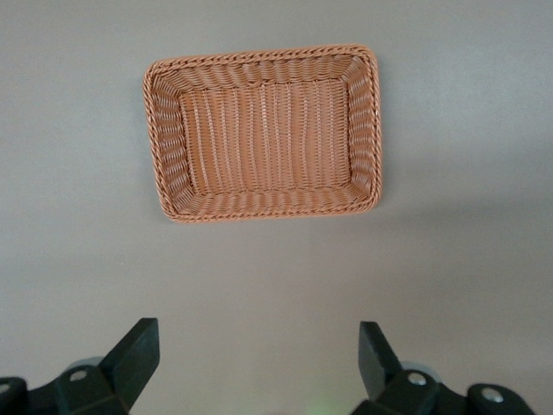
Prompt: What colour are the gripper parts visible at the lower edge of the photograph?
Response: The gripper parts are black.

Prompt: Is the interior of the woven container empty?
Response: Yes, it is empty.

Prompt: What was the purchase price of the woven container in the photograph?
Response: The photograph does not indicate what the container cost.

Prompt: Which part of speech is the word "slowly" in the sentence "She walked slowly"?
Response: The word "slowly" is an adverb in that sentence.

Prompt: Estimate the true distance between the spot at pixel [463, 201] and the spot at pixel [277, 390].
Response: 49 centimeters

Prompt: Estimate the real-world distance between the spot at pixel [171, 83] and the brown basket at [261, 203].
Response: 23 centimeters

